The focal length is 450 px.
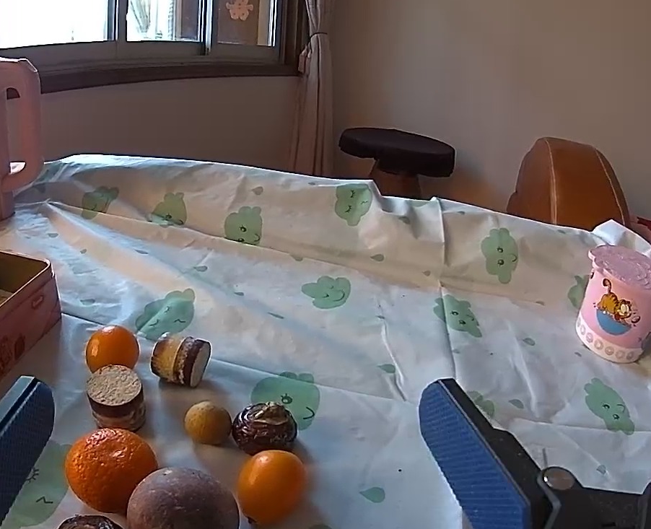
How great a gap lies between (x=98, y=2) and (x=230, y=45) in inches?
29.47

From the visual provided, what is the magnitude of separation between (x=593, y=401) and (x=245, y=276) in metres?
0.337

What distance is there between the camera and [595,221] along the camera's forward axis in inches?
44.04

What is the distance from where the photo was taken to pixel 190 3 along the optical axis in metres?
1.638

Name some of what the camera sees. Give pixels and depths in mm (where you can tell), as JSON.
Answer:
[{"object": "brown round fruit", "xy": [181, 512], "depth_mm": 150}, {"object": "pink cartoon cup", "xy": [623, 303]}, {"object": "dark stool", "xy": [396, 153], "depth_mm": 2025}]

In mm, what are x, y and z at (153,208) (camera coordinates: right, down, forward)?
(-200, -66, 488)

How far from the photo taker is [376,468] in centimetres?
23.7

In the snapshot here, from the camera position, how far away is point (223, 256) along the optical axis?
1.454ft

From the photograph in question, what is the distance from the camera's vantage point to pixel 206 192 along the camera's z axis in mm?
495

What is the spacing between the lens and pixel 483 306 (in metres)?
0.422

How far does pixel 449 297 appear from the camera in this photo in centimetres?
42.9

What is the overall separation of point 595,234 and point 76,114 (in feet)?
4.736

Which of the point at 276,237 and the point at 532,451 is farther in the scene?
the point at 276,237

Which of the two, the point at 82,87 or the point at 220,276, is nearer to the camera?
the point at 220,276

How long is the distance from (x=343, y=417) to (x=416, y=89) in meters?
2.440

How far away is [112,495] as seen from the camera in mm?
167

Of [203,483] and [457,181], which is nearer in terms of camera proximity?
[203,483]

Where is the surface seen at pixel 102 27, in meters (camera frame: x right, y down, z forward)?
(-0.766, -0.867, 1.280)
